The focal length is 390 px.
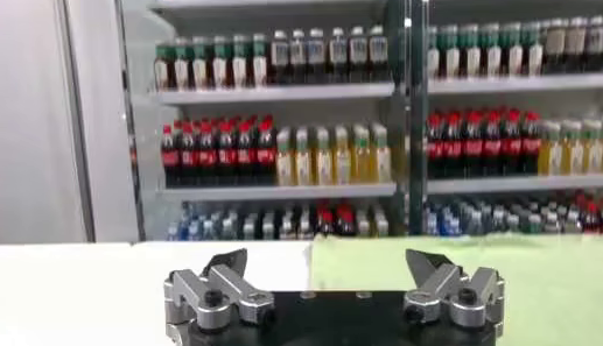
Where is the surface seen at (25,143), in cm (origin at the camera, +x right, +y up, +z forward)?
(-147.8, 15.6, 204.7)

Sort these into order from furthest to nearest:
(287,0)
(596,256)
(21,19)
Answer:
1. (21,19)
2. (287,0)
3. (596,256)

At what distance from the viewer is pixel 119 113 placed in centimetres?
200.2

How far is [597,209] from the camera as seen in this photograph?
140.5 cm

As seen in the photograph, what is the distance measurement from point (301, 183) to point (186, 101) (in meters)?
0.515

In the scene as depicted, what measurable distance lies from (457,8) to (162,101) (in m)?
1.200

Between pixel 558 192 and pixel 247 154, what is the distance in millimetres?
1288

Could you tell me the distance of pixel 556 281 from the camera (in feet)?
1.761

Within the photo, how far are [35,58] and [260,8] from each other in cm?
132.2

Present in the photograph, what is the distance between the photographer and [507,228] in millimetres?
1411

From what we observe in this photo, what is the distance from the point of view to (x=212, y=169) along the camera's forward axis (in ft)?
4.697

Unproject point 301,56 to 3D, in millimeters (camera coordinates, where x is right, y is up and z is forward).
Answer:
(0, 420, 1377)

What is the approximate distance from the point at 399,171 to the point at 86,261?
1.011 metres

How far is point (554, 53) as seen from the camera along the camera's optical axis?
135.1 cm

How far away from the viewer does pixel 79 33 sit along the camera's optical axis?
75.92 inches

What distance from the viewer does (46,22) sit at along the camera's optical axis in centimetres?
191.8

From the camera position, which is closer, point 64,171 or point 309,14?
point 309,14

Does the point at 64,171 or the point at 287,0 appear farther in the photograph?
the point at 64,171

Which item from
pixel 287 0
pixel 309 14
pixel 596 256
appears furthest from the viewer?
pixel 309 14

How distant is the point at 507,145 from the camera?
1.377 m

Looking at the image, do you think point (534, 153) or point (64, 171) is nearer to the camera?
point (534, 153)

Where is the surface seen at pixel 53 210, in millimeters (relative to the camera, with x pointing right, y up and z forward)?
(-1363, -204, 2110)

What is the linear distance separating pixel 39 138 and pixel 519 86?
7.484 ft
